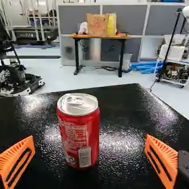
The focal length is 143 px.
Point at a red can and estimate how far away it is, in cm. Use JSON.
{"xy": [78, 132], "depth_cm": 18.4}
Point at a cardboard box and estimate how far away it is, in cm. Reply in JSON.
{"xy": [97, 24], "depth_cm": 220.0}
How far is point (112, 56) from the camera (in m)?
3.075
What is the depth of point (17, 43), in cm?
506.1
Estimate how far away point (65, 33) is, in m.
2.935
